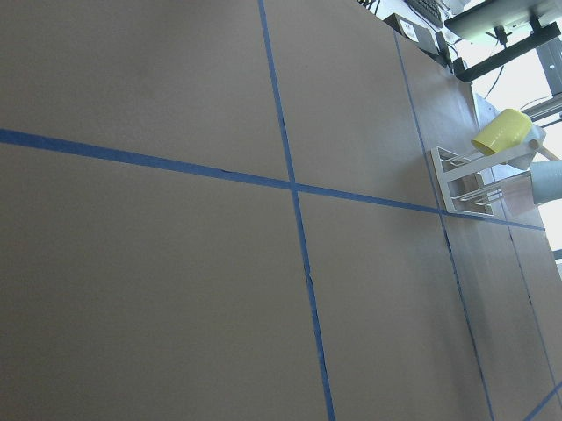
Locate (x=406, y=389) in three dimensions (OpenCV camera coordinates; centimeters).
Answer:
(15.5, 22.0, 50.7)

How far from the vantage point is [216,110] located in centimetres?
41.5

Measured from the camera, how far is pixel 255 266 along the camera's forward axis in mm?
391

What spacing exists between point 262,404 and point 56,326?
7.20 inches

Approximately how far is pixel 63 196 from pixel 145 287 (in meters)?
0.09

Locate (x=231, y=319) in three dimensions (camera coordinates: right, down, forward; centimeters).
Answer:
(-4.3, 9.3, 35.4)

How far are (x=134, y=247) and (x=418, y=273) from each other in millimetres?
448

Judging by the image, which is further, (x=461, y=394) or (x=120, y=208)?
(x=461, y=394)

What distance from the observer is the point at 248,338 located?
36.1 centimetres

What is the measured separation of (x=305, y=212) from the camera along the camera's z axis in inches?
18.45

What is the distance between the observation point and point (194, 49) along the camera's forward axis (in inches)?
16.45

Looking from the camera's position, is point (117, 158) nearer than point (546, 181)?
Yes

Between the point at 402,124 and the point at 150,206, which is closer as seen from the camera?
the point at 150,206

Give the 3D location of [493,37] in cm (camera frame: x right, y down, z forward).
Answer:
(62.6, -51.8, 119.9)

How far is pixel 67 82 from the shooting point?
31.1 centimetres

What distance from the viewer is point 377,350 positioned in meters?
0.49

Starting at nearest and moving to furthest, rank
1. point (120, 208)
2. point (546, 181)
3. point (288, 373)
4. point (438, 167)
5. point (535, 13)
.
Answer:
point (120, 208), point (288, 373), point (546, 181), point (438, 167), point (535, 13)

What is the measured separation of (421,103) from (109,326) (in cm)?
76.0

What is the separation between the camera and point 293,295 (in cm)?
41.7

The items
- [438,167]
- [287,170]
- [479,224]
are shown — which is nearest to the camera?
[287,170]

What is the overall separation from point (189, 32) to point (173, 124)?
0.12 m

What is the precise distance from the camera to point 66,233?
279 millimetres

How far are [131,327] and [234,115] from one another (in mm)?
240
